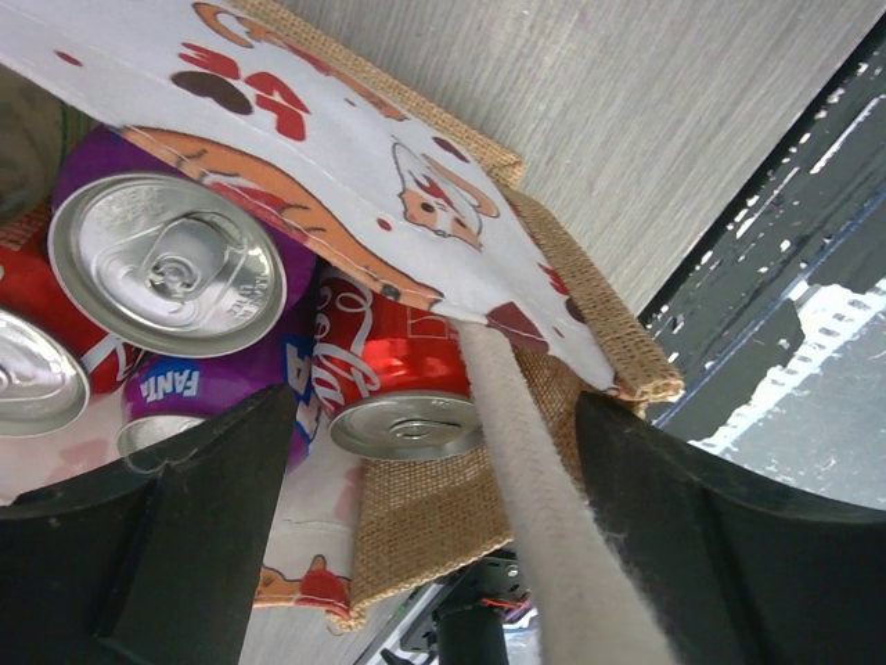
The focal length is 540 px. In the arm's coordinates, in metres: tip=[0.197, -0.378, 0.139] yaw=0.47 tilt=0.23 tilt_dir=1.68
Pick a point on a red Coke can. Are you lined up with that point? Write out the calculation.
Red Coke can: pixel (32, 294)
Spot straight below the gripper: (434, 391)
Gap right in the picture ≈ -0.106 m
Gap up in the picture ≈ 0.026 m
Picture right, in the arm's axes = (cos(yaw), sin(yaw)) = (cos(0.47), sin(0.47)) = (0.892, 0.453)
Picture up, in the arm's axes = (-sin(yaw), cos(yaw)) = (-0.453, 0.892)
Move = gap right × picture right + gap up × picture up = -0.106 × (0.892, 0.453) + 0.026 × (-0.453, 0.892) = (-0.106, -0.025) m
Target = tip + move = (0.197, -0.378) + (-0.106, -0.025) = (0.091, -0.403) m
Distance to move = √((-0.106)² + (-0.025)²) = 0.109 m
Lined up (within 0.02 m)? 0.109 ≥ 0.02, so no
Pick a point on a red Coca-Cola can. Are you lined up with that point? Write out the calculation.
Red Coca-Cola can: pixel (389, 377)
Spot straight below the gripper: (434, 391)
Gap right in the picture ≈ -0.013 m
Gap up in the picture ≈ 0.003 m
Picture right, in the arm's axes = (cos(yaw), sin(yaw)) = (cos(0.47), sin(0.47)) = (0.892, 0.453)
Picture up, in the arm's axes = (-sin(yaw), cos(yaw)) = (-0.453, 0.892)
Move = gap right × picture right + gap up × picture up = -0.013 × (0.892, 0.453) + 0.003 × (-0.453, 0.892) = (-0.013, -0.003) m
Target = tip + move = (0.197, -0.378) + (-0.013, -0.003) = (0.184, -0.381) m
Distance to move = √((-0.013)² + (-0.003)²) = 0.013 m
Lined up (within 0.02 m)? 0.013 < 0.02, so yes
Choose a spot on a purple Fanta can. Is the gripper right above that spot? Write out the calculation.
Purple Fanta can: pixel (103, 155)
Spot straight below the gripper: (434, 391)
Gap right in the picture ≈ -0.074 m
Gap up in the picture ≈ 0.061 m
Picture right, in the arm's axes = (cos(yaw), sin(yaw)) = (cos(0.47), sin(0.47)) = (0.892, 0.453)
Picture up, in the arm's axes = (-sin(yaw), cos(yaw)) = (-0.453, 0.892)
Move = gap right × picture right + gap up × picture up = -0.074 × (0.892, 0.453) + 0.061 × (-0.453, 0.892) = (-0.094, 0.021) m
Target = tip + move = (0.197, -0.378) + (-0.094, 0.021) = (0.103, -0.357) m
Distance to move = √((-0.094)² + 0.021²) = 0.096 m
Lined up (within 0.02 m)? 0.096 ≥ 0.02, so no
